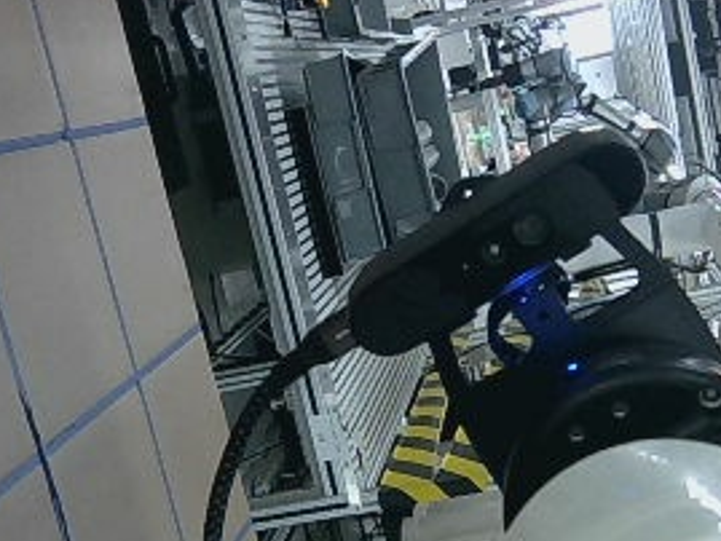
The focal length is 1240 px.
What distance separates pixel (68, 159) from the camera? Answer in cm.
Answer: About 116.8 cm.
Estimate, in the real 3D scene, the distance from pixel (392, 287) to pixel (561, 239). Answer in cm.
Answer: About 4.4 cm.
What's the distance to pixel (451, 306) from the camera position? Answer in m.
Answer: About 0.315 m.
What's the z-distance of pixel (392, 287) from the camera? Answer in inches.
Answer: About 12.4 in.
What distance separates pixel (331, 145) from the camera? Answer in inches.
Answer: About 86.0 in.
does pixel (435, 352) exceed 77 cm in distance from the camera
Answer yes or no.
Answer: No.
